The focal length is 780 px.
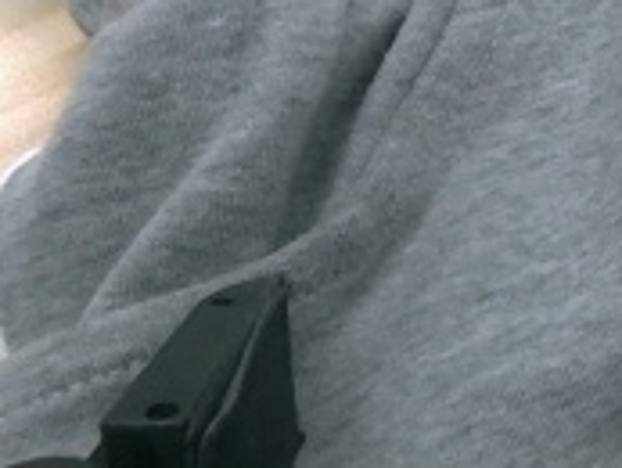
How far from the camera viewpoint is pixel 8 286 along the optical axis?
0.348 ft

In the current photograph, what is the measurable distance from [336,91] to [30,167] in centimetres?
4.3

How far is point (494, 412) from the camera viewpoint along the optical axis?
0.289 ft

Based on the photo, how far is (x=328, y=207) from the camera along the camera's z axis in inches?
4.30

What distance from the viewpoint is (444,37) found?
118mm

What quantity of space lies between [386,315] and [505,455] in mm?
23

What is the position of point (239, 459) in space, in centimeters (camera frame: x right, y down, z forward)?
(-0.7, 2.1, 7.6)

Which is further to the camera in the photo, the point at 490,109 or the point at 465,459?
the point at 490,109

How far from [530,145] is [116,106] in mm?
57

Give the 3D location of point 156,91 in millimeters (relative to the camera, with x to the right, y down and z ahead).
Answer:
(-20, -19, 110)

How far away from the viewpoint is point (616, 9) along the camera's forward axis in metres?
0.13

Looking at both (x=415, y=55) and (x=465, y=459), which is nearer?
(x=465, y=459)

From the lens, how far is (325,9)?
118 mm

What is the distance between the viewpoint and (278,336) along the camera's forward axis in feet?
0.29

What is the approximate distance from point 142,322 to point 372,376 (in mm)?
28

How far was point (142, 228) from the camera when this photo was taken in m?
0.11

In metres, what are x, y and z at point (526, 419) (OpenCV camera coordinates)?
(0.025, 0.022, 0.087)

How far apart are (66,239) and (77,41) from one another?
5.6 cm

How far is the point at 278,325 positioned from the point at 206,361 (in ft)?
0.04

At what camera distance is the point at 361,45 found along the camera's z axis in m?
0.12

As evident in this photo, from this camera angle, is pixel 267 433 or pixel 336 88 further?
pixel 336 88
